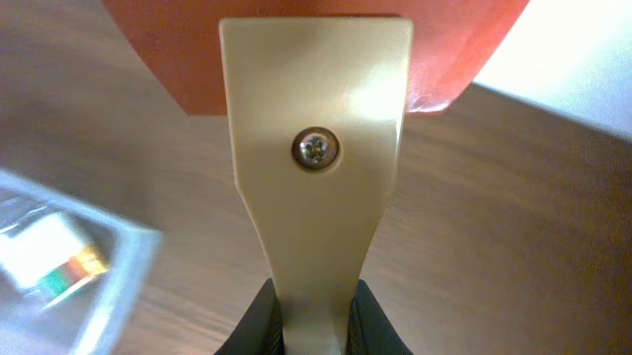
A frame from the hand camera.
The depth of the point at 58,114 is 404mm.
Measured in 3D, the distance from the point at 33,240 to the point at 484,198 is 534mm.
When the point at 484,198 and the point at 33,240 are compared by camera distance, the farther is the point at 484,198.
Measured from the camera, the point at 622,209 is 433mm away.
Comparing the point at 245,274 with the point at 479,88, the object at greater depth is the point at 479,88.
